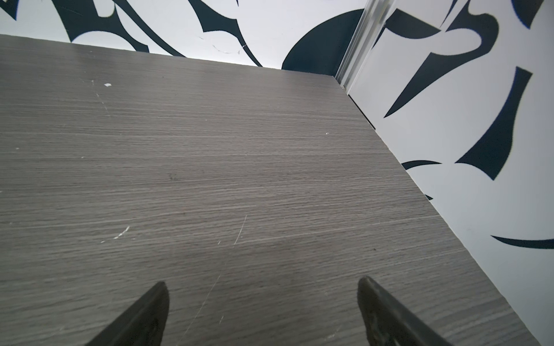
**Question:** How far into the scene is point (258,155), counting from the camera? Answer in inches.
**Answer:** 9.2

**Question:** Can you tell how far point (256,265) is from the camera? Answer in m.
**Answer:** 0.156

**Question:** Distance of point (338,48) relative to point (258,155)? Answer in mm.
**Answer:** 353

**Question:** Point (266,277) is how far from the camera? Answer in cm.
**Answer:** 15.2

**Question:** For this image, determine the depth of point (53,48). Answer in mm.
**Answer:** 304

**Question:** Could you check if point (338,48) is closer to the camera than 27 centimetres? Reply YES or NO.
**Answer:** NO

